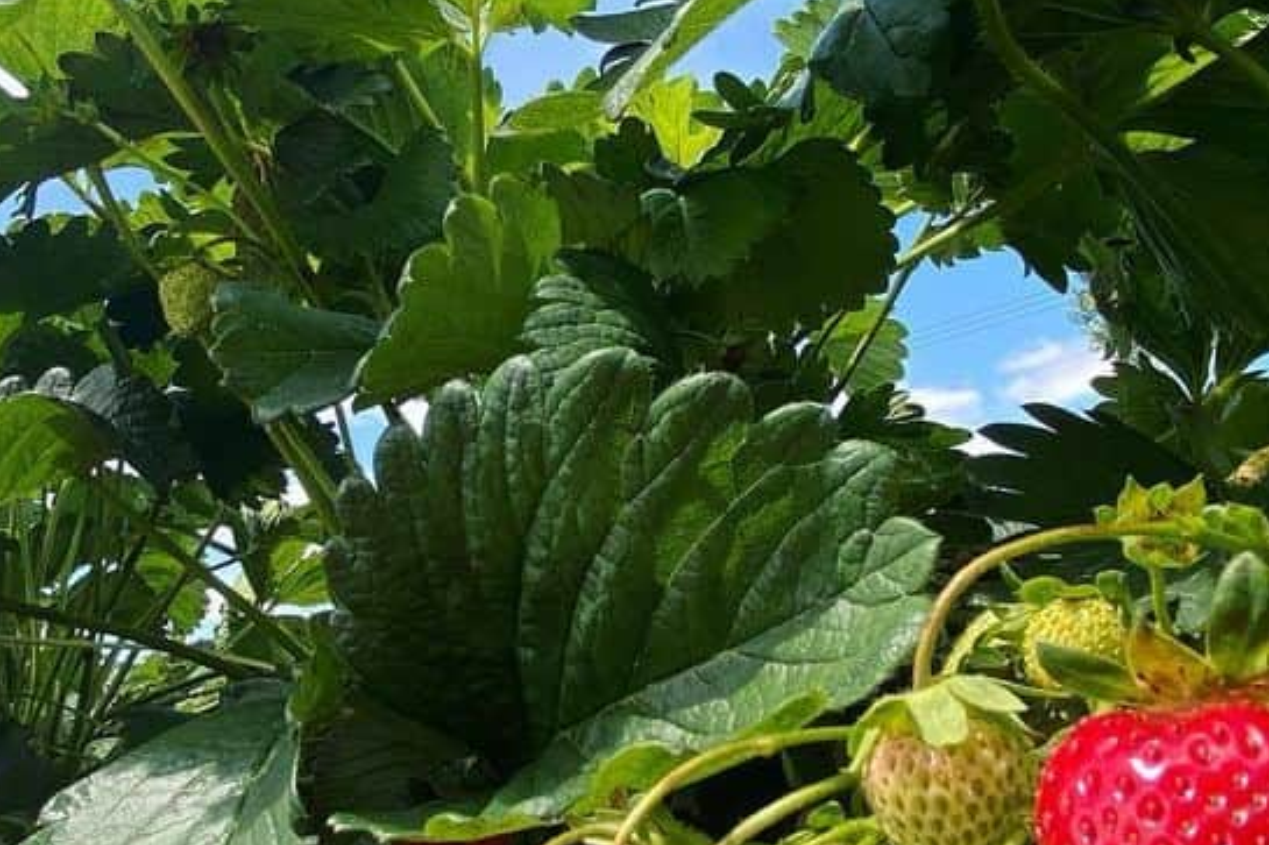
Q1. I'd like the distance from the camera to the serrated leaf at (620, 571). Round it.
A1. 28 cm.

